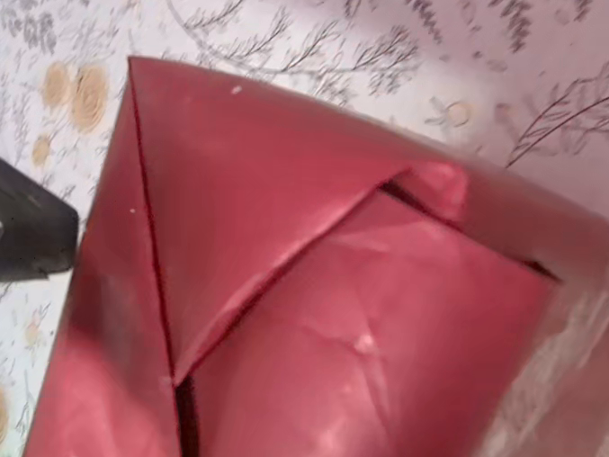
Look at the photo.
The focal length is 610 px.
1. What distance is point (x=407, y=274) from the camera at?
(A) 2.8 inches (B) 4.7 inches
A
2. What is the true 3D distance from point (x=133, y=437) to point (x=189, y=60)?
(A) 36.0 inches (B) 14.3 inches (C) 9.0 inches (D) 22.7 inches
C
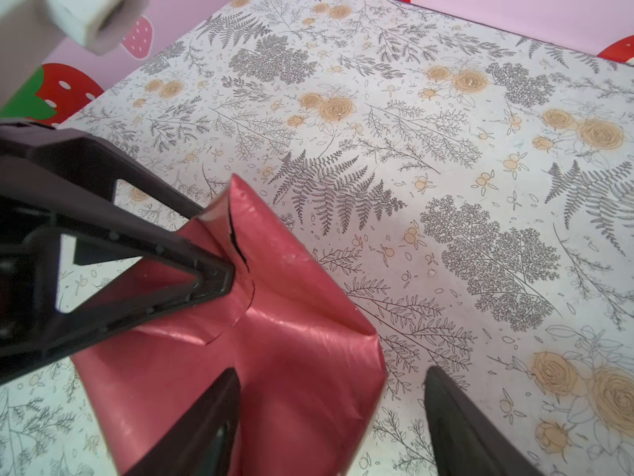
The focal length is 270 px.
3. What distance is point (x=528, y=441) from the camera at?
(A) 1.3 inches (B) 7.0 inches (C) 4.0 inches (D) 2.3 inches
B
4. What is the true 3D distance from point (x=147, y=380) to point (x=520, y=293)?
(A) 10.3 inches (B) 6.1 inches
A
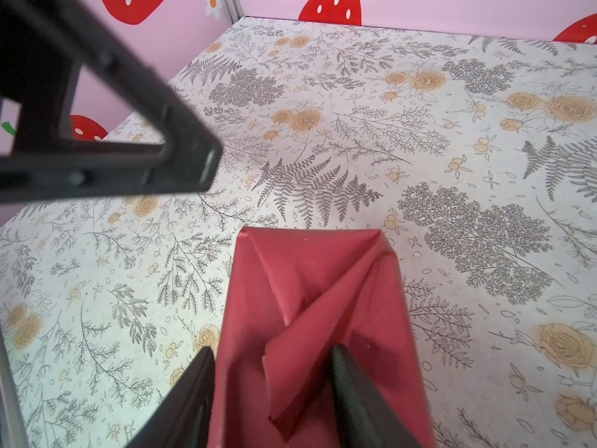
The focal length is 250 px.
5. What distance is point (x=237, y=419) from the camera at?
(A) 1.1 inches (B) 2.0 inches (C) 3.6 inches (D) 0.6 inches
C
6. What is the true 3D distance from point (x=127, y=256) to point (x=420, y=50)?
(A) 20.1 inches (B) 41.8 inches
A
